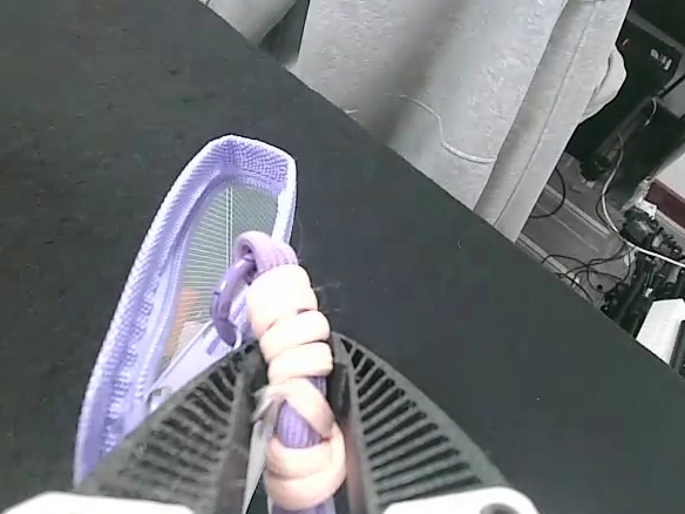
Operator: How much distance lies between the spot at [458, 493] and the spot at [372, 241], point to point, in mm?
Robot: 329 mm
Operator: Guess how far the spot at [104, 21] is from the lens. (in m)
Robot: 0.444 m
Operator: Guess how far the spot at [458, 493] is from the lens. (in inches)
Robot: 3.3 in
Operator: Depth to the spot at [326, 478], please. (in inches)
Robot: 4.4 in
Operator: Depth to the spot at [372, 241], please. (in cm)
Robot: 40.9 cm
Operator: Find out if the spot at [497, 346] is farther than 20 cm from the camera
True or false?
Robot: true
